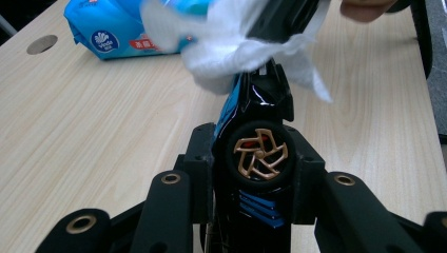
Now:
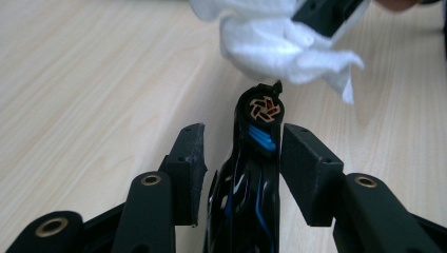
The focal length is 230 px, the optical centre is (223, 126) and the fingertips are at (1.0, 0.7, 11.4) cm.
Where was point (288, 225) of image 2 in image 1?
out of view
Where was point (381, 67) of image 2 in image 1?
[360, 80]
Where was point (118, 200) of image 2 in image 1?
out of view
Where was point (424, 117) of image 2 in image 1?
[407, 119]
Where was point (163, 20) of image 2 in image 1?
[145, 78]
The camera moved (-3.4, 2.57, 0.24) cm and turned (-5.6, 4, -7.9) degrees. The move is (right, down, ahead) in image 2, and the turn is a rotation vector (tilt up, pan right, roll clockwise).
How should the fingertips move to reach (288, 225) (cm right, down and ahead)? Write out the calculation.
Match in image 1: out of view, so can't triangulate
Depth ≈ 15.5 cm
Right of the camera = (x - centre x) × depth / focal length = (288 - 223) × 15.5 / 230 = 4.4 cm
Down from the camera = (y - centre y) × depth / focal length = (225 - 126) × 15.5 / 230 = 6.7 cm
Offset = (right, down, depth) - fingertips = (4.4, 6.7, 15.5) - (1.0, 0.7, 11.4) = (3.4, 6.0, 4.1) cm
Between the fingers? no
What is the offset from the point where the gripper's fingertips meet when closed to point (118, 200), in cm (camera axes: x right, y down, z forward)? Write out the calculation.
Match in image 1: out of view, so can't triangulate
Depth ≈ 16.5 cm
Right of the camera = (x - centre x) × depth / focal length = (118 - 223) × 16.5 / 230 = -7.5 cm
Down from the camera = (y - centre y) × depth / focal length = (200 - 126) × 16.5 / 230 = 5.3 cm
Offset = (right, down, depth) - fingertips = (-7.5, 5.3, 16.5) - (1.0, 0.7, 11.4) = (-8.5, 4.6, 5.1) cm
Between the fingers? no
